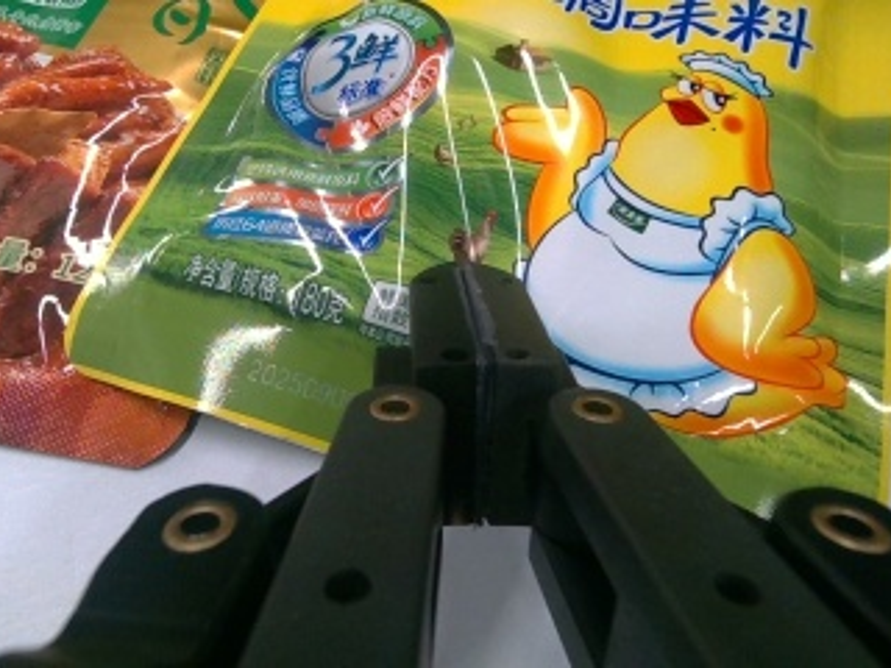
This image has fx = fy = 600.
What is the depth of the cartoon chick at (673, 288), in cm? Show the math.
Real size ≈ 6.1 cm
Edges: (631, 126), (712, 436)
Size in pixels = √((712 − 631)² + (436 − 126)²) = 320 px
Distance = focal length × real size / size in pixels = 600 × 6.1 / 320 = 11.4 cm
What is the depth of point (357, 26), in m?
0.130
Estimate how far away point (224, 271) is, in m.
0.107
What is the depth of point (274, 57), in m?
0.130
